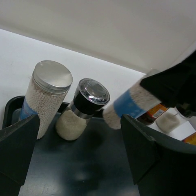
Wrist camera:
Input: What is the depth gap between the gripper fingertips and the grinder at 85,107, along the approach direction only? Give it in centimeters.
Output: 8.2
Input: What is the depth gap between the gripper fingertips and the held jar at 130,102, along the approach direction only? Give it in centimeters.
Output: 10.7
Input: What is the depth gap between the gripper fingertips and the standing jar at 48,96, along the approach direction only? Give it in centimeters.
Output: 6.5
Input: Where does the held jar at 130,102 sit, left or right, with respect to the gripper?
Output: right
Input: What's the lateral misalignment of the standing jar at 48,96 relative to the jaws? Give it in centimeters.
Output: 4.5 left
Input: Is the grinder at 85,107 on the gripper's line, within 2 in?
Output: No.
